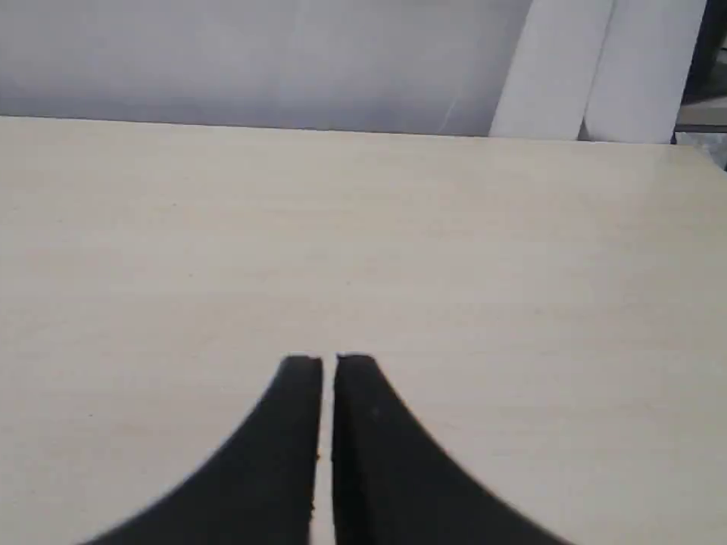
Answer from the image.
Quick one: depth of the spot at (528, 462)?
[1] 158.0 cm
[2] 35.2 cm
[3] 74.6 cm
[2] 35.2 cm
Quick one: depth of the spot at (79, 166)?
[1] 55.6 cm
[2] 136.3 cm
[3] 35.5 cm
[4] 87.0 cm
[1] 55.6 cm
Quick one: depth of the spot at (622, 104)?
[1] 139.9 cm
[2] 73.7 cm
[2] 73.7 cm
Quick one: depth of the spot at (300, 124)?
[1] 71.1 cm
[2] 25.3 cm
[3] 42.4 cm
[1] 71.1 cm
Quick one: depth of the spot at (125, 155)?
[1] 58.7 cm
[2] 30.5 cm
[1] 58.7 cm
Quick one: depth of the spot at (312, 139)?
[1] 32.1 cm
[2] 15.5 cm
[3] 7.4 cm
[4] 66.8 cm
[4] 66.8 cm
